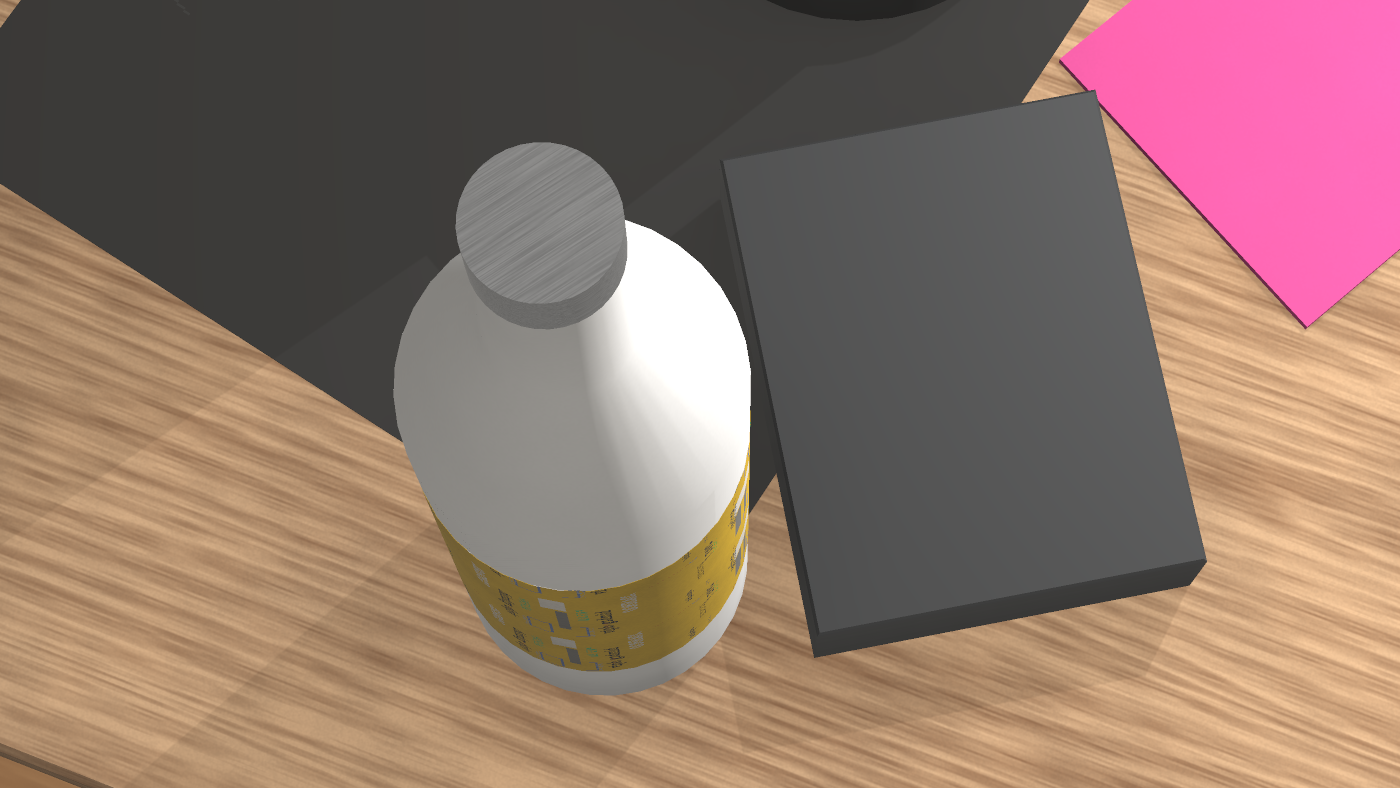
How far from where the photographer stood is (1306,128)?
2.893ft

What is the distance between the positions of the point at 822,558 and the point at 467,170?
155mm

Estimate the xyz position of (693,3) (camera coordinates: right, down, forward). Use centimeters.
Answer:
(-0.2, -11.0, 89.5)

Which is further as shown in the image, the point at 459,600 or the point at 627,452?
the point at 459,600

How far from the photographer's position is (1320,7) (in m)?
0.89

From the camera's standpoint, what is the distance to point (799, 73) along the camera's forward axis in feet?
2.92

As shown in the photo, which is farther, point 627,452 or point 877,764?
point 877,764

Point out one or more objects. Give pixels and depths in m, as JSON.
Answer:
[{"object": "bottle", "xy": [580, 427], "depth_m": 0.631}]

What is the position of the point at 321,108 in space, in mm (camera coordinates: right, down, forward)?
(-106, -80, 889)

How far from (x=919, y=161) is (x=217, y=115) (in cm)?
19.8

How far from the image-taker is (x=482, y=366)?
24.74 inches

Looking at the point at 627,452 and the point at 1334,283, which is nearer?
the point at 627,452

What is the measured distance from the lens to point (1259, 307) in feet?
2.86

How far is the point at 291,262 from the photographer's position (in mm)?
878

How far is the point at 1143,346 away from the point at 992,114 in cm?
7.5

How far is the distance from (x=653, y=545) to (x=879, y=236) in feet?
0.63

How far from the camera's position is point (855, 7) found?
87.9cm

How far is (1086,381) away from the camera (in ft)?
2.73
